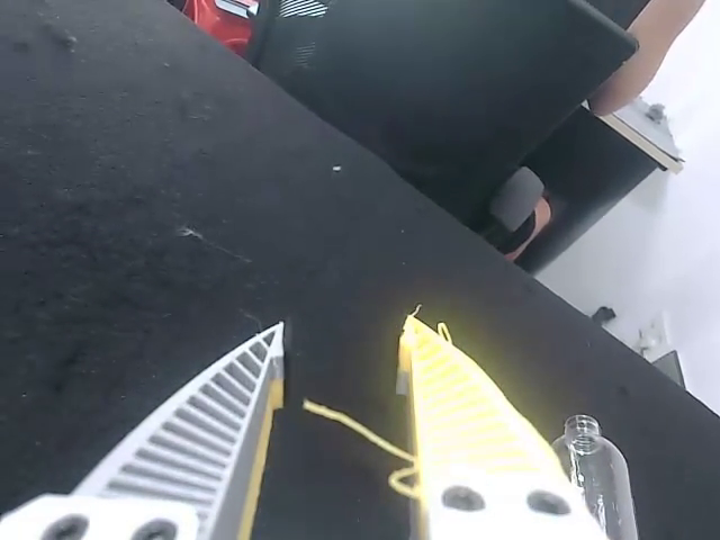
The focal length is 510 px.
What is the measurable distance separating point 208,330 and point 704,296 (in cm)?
157.0

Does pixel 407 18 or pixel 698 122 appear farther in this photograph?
pixel 698 122

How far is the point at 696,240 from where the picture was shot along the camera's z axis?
149.1cm

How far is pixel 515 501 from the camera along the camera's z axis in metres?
0.075

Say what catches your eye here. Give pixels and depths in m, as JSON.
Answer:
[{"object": "white wall", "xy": [675, 281], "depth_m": 1.547}]

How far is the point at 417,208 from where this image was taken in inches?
16.63

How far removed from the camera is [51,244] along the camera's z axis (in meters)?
0.240

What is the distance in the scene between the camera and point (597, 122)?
1.498 metres

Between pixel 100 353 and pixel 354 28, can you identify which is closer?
pixel 100 353

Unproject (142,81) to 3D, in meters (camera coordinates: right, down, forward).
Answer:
(-0.142, -0.127, 0.357)

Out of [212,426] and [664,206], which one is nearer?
[212,426]

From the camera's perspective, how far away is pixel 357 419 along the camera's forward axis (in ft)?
0.835

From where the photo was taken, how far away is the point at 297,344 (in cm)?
26.8

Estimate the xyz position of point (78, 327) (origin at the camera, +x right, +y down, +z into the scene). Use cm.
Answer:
(-11.4, 2.7, 21.9)

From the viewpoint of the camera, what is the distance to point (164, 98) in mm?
357

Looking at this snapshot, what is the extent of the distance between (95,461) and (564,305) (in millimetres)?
372

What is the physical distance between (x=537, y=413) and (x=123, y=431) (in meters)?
0.244

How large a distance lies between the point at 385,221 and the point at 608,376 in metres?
0.209
